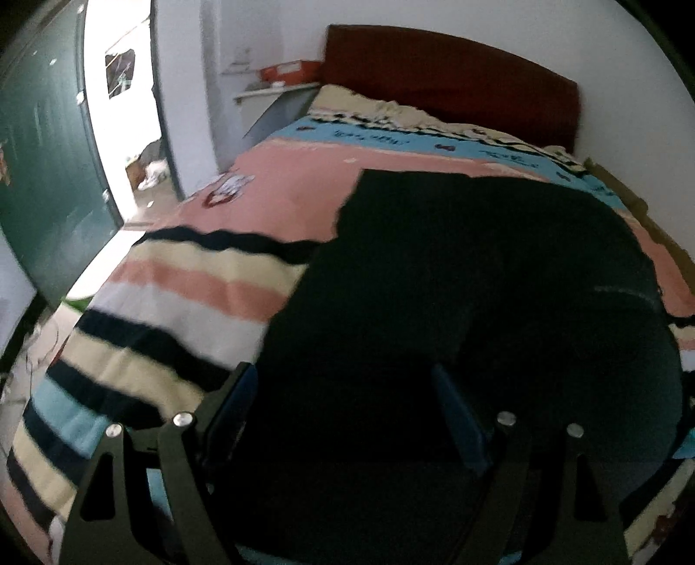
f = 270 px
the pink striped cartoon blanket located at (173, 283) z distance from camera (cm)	26.0
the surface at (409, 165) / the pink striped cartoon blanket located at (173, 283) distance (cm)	56.5
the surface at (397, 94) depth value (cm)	104.3
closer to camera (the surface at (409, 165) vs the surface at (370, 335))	surface at (370, 335)
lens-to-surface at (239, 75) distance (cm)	82.5
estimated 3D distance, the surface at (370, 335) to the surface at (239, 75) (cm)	129.3
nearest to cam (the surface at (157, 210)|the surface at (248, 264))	surface at (248, 264)
